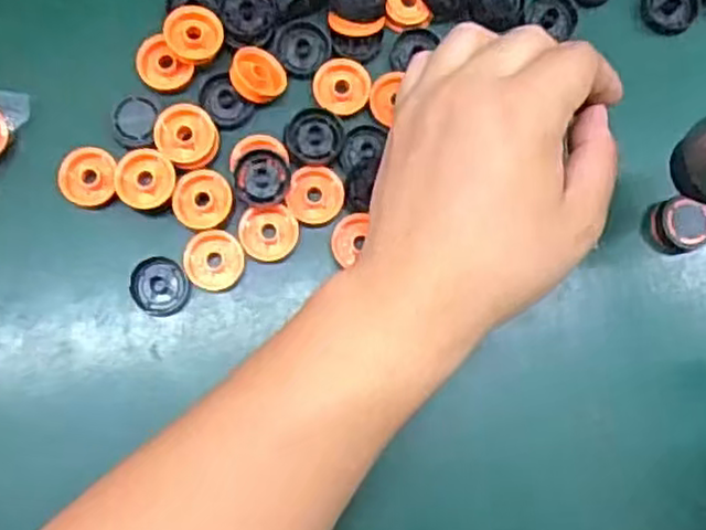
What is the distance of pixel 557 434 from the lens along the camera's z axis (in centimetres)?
35.5

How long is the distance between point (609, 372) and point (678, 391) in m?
0.033

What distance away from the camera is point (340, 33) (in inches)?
14.28

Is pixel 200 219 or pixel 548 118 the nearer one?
pixel 548 118

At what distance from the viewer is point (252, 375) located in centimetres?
29.2

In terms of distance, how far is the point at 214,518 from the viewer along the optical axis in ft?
0.878

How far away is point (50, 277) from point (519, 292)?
20.0cm

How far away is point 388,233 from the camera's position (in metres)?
0.299

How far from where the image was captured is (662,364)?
14.38 inches

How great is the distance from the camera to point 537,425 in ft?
1.162

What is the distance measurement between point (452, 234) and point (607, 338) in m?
0.120

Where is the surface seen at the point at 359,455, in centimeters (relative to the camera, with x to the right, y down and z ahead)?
(0.2, 6.9, 28.8)

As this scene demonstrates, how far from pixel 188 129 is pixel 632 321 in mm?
219

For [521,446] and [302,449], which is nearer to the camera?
[302,449]

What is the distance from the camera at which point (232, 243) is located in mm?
345

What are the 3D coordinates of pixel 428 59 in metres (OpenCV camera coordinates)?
(0.031, -0.084, 0.321)

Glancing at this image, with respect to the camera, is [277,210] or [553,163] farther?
[277,210]

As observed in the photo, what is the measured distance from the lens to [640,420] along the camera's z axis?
14.22 inches

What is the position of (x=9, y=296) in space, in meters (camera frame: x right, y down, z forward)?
(-0.150, 0.014, 0.339)

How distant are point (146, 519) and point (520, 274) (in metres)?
0.159

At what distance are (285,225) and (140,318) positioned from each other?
7.5 centimetres
